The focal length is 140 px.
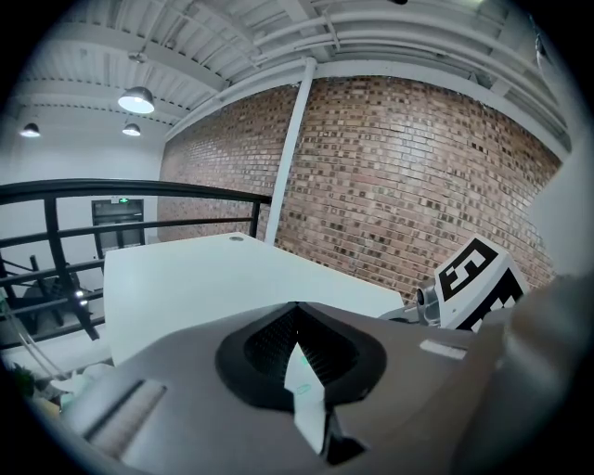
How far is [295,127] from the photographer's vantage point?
3.432 feet

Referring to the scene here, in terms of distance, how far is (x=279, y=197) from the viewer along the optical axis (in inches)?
46.76

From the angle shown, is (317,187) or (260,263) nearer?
(260,263)

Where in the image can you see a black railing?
(138,195)

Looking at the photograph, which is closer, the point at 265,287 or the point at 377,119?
the point at 265,287

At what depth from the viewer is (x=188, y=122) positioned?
7.518ft

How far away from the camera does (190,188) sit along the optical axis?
27.37 inches

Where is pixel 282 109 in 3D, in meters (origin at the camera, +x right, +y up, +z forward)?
(-0.163, 1.393, 1.246)

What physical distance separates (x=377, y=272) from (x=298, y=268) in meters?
0.864

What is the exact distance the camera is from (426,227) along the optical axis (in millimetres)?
830

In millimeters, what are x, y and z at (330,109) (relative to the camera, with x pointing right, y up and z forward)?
(312, 1181, 1029)

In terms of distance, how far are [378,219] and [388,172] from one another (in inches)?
14.92

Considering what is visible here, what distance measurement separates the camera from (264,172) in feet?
4.719

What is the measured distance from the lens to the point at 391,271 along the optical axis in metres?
0.982

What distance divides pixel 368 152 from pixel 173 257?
1.350 m

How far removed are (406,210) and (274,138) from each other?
1.441m

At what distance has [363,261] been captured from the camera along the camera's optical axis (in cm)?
107.9

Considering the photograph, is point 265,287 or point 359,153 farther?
point 359,153
